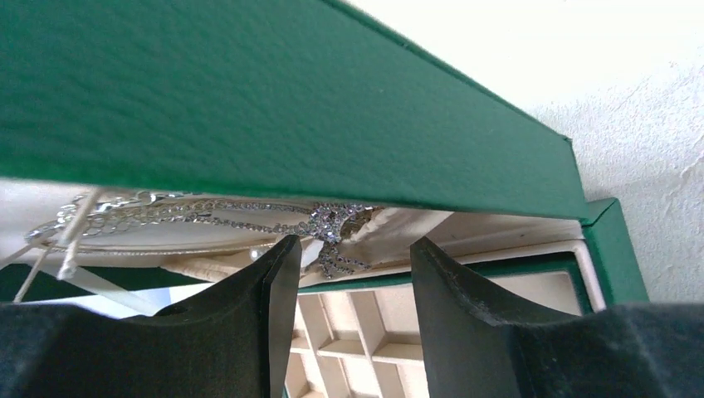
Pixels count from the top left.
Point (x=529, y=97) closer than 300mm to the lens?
Yes

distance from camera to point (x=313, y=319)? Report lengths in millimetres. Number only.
233

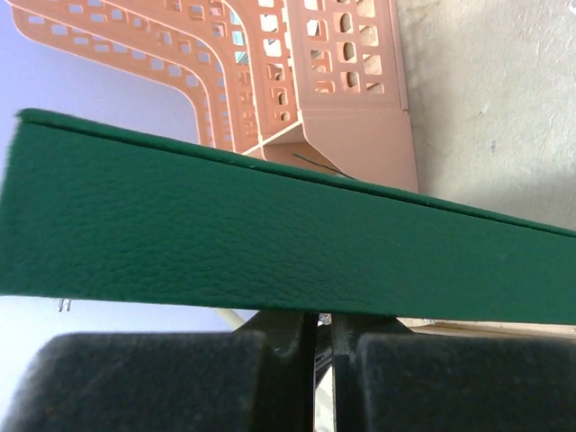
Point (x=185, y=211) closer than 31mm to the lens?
No

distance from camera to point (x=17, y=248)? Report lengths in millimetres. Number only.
66

